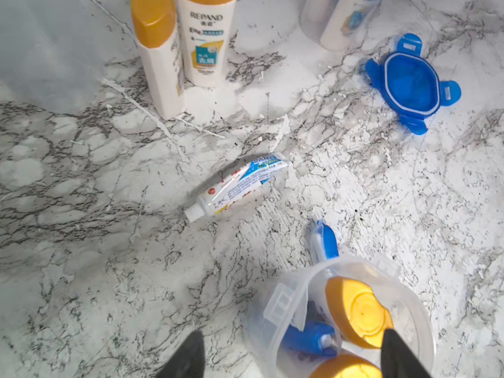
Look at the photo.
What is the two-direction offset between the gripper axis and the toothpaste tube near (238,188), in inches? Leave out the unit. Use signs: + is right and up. [-1.7, -1.8]
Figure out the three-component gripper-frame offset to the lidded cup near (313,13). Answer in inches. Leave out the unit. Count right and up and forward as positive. [1.1, 3.1, 11.6]
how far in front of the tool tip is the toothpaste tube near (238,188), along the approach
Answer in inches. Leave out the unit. 6.7
